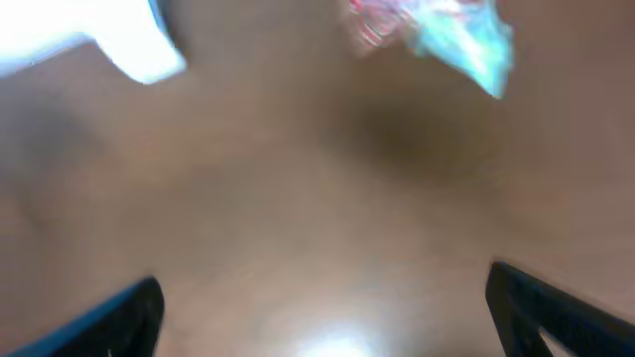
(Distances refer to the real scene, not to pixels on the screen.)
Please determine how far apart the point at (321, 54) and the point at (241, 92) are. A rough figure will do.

126 millimetres

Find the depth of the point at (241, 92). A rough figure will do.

461 millimetres

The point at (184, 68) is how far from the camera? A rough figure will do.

496 millimetres

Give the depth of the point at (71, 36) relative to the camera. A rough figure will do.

570 millimetres

